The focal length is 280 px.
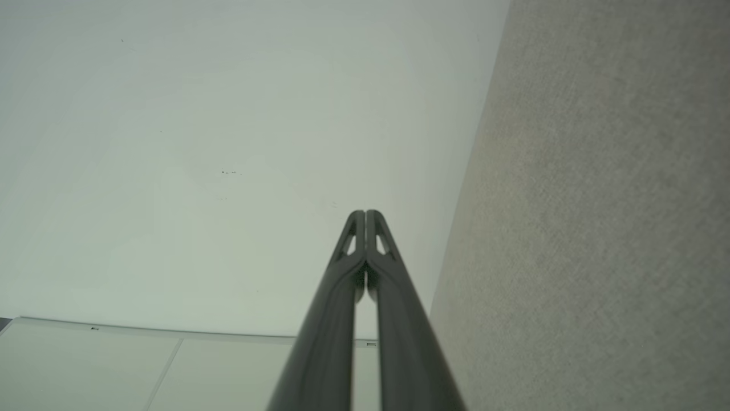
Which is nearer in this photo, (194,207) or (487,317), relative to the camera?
(487,317)

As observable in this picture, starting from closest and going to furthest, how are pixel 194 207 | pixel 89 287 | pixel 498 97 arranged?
pixel 498 97 → pixel 194 207 → pixel 89 287

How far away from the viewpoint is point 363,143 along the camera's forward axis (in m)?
0.603

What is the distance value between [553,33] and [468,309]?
31.1 centimetres

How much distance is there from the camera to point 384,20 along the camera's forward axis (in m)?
0.471

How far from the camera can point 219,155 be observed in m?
0.637

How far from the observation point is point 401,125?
576 millimetres

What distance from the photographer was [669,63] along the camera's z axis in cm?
12.1

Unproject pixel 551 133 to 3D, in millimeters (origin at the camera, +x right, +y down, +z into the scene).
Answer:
(141, -52, 205)

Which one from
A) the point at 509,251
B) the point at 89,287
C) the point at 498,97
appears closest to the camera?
the point at 509,251

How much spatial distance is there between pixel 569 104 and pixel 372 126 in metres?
0.423

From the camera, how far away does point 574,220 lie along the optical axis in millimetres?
182

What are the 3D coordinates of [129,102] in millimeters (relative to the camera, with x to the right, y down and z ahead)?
(-497, -213, 570)

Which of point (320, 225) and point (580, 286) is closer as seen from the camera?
point (580, 286)

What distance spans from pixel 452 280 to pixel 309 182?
1.299ft

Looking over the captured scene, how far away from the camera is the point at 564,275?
0.190 meters

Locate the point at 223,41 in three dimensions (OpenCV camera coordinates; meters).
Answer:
(-0.259, -0.296, 0.501)

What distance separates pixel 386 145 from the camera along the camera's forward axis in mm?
604

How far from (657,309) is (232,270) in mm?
931

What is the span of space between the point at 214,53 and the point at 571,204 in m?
0.605

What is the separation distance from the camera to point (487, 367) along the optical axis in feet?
1.002

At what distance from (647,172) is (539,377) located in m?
0.176
